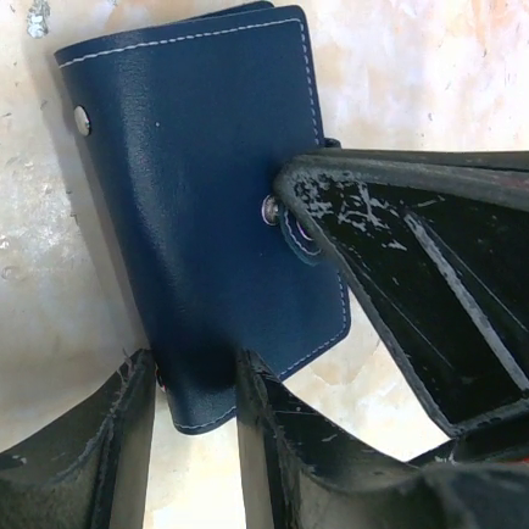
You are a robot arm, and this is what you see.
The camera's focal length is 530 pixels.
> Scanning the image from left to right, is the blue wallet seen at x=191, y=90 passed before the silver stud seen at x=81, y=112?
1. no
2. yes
1
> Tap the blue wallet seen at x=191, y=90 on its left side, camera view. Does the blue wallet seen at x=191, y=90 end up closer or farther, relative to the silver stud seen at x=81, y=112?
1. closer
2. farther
2
